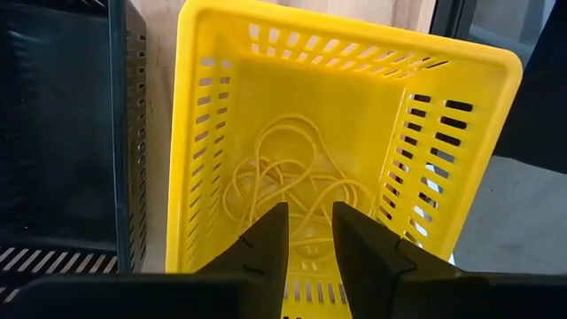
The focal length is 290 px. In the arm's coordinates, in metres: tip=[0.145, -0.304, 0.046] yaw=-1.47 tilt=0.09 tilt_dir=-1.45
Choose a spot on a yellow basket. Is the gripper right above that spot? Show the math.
Yellow basket: pixel (365, 102)
Spot straight below the gripper: (296, 164)
Error right in the picture ≈ 0.036 m
Error up in the picture ≈ 0.034 m
Picture right, in the arm's axes = (cos(yaw), sin(yaw)) = (cos(-1.47), sin(-1.47)) = (0.101, -0.995)
Picture up, in the arm's axes = (-sin(yaw), cos(yaw)) = (0.995, 0.101)
Move = error right * picture right + error up * picture up = 0.036 * (0.101, -0.995) + 0.034 * (0.995, 0.101) = (0.037, -0.032) m
New position = tip + move = (0.145, -0.304) + (0.037, -0.032) = (0.182, -0.336) m
Distance to move = sqrt(0.037^2 + (-0.032)^2) = 0.049 m
Lined up (within 0.02 m)? 0.049 >= 0.02, so no
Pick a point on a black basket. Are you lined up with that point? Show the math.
Black basket: pixel (73, 40)
Spot straight below the gripper: (296, 164)
Error right in the picture ≈ -0.105 m
Error up in the picture ≈ 0.065 m
Picture right, in the arm's axes = (cos(yaw), sin(yaw)) = (cos(-1.47), sin(-1.47)) = (0.101, -0.995)
Picture up, in the arm's axes = (-sin(yaw), cos(yaw)) = (0.995, 0.101)
Move = error right * picture right + error up * picture up = -0.105 * (0.101, -0.995) + 0.065 * (0.995, 0.101) = (0.054, 0.111) m
New position = tip + move = (0.145, -0.304) + (0.054, 0.111) = (0.199, -0.193) m
Distance to move = sqrt(0.054^2 + 0.111^2) = 0.123 m
Lined up (within 0.02 m)? 0.123 >= 0.02, so no
